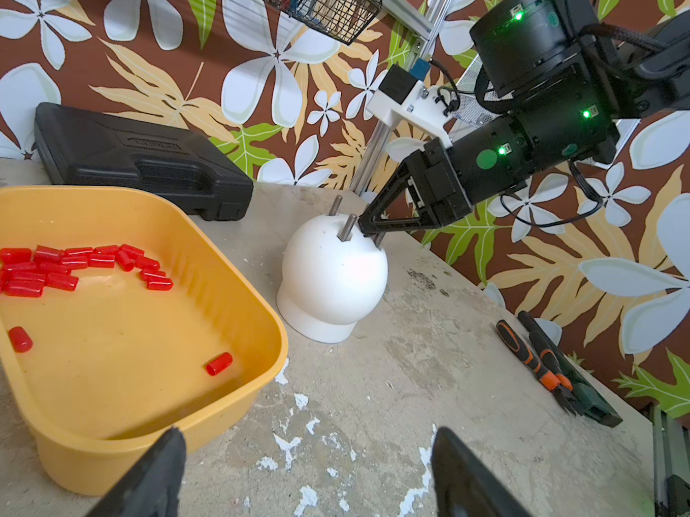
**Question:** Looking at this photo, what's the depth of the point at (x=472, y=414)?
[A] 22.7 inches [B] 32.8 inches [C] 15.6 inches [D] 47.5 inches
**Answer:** C

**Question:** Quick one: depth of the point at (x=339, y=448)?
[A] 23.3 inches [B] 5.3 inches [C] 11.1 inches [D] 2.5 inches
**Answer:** C

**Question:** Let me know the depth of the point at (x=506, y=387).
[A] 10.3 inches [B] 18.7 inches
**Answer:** B

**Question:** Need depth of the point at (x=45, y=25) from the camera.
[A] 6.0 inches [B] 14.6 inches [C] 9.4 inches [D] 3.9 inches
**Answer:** B

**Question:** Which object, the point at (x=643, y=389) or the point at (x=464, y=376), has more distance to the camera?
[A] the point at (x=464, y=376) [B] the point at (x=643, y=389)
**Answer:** B

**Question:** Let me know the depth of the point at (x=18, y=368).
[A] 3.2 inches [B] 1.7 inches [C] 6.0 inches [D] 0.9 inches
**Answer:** C

